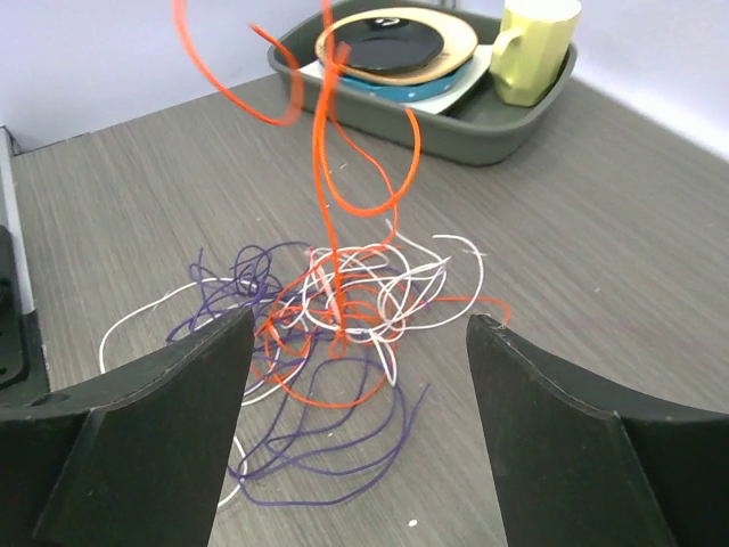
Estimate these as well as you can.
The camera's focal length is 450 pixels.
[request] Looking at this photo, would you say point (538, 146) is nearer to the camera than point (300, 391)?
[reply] no
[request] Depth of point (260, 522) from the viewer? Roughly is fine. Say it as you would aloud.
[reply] twenty-nine centimetres
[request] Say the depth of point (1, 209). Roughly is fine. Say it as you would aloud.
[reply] forty-eight centimetres
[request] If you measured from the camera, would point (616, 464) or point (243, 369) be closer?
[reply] point (616, 464)
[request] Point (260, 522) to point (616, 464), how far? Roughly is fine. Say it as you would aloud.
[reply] twenty-eight centimetres
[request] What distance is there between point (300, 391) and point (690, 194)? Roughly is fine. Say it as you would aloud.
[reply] forty-five centimetres
